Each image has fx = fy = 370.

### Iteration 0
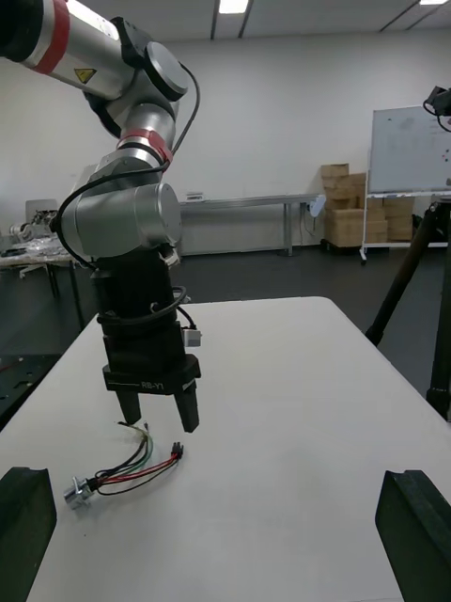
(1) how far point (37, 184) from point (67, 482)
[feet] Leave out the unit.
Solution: 18.5
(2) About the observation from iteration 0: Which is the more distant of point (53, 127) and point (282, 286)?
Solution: point (53, 127)
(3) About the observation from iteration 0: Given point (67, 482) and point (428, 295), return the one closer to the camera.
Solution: point (67, 482)

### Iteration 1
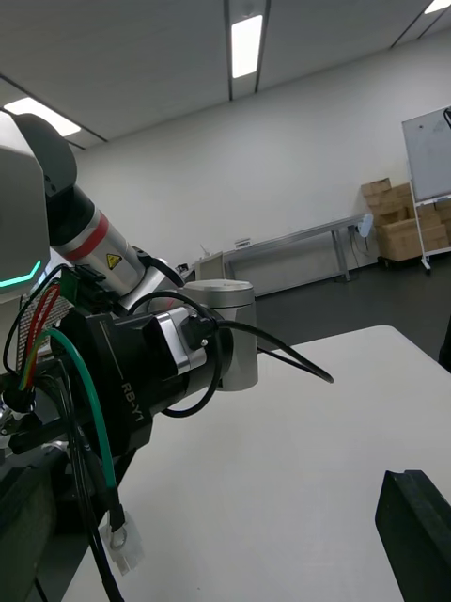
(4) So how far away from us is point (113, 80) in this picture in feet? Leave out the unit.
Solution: 12.5
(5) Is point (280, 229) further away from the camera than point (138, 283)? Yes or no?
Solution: Yes.
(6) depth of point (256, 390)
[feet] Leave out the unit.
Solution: 3.3
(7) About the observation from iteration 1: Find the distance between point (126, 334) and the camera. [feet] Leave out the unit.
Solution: 1.0
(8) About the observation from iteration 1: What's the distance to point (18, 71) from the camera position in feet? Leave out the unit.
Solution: 10.5
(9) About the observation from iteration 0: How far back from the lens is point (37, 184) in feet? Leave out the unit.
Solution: 17.2
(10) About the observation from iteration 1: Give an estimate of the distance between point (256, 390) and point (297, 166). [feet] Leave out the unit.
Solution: 16.1
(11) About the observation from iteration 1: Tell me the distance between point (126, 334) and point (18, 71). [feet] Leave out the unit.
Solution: 12.9
